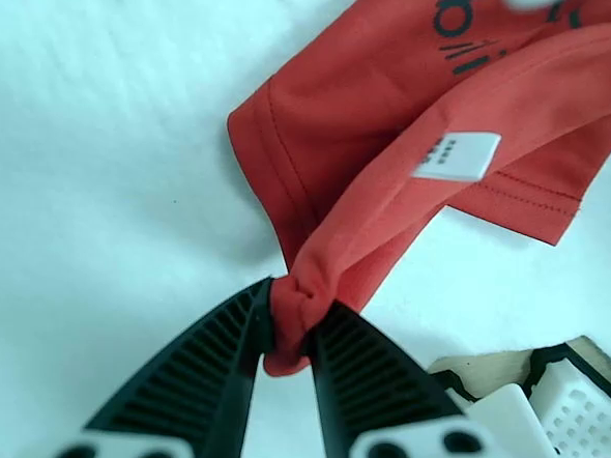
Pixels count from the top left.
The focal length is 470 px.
[request] Which is nearer in depth, the surface at (358,198) or the surface at (80,438)?
[reply] The surface at (80,438).
[request] how far is it the surface at (54,75) to the surface at (472,397)
[reply] 22.6 cm.
[request] Tell me the distance from the viewpoint to the surface at (54,75).
[reply] 15.3 cm.
[request] Give me the range from the camera to the surface at (472,397).
[reply] 23.4 cm.
